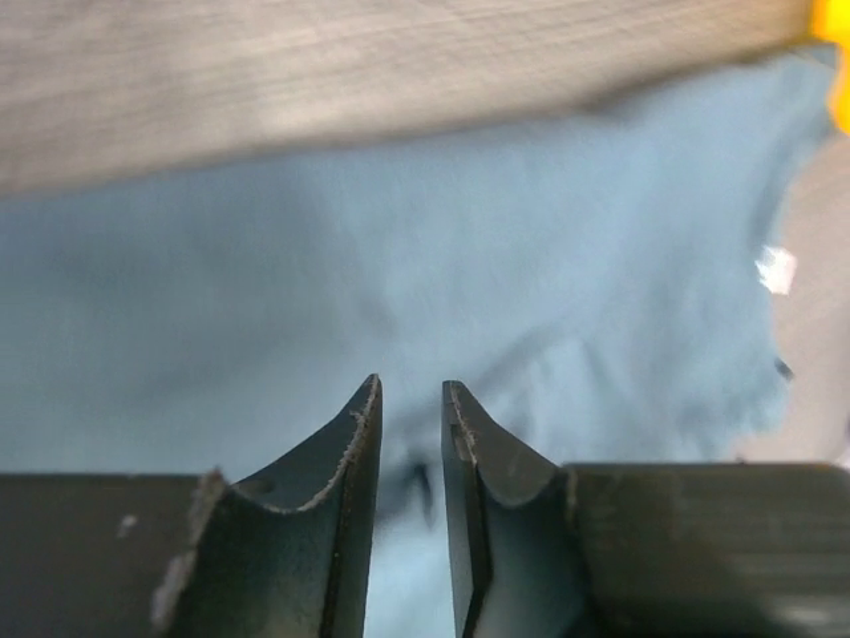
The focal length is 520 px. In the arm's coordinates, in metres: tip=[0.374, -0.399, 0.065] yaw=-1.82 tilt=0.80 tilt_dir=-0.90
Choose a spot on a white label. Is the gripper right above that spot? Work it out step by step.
White label: pixel (777, 265)
Going straight down, the gripper lands at: (350, 346)
Error right in the image: about 0.300 m
Error up in the image: about 0.003 m
Image right, in the arm's axes = (cos(yaw), sin(yaw)) = (cos(-1.82), sin(-1.82)) = (-0.247, -0.969)
Image up, in the arm's axes = (-sin(yaw), cos(yaw)) = (0.969, -0.247)
Move = error right * image right + error up * image up = 0.300 * (-0.247, -0.969) + 0.003 * (0.969, -0.247) = (-0.071, -0.291) m
New position = tip + move = (0.374, -0.399) + (-0.071, -0.291) = (0.303, -0.690) m
Length of the move = sqrt((-0.071)^2 + (-0.291)^2) = 0.300 m
Lined up (within 0.02 m)? 0.300 >= 0.02, so no
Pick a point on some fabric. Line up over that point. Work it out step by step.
Fabric: pixel (555, 265)
Going straight down, the gripper lands at: (350, 346)
Error right in the image: about 0.097 m
Error up in the image: about 0.021 m
Image right, in the arm's axes = (cos(yaw), sin(yaw)) = (cos(-1.82), sin(-1.82)) = (-0.247, -0.969)
Image up, in the arm's axes = (-sin(yaw), cos(yaw)) = (0.969, -0.247)
Move = error right * image right + error up * image up = 0.097 * (-0.247, -0.969) + 0.021 * (0.969, -0.247) = (-0.004, -0.099) m
New position = tip + move = (0.374, -0.399) + (-0.004, -0.099) = (0.370, -0.498) m
Length of the move = sqrt((-0.004)^2 + (-0.099)^2) = 0.099 m
Lined up to begin with (within 0.02 m)? 0.099 >= 0.02, so no
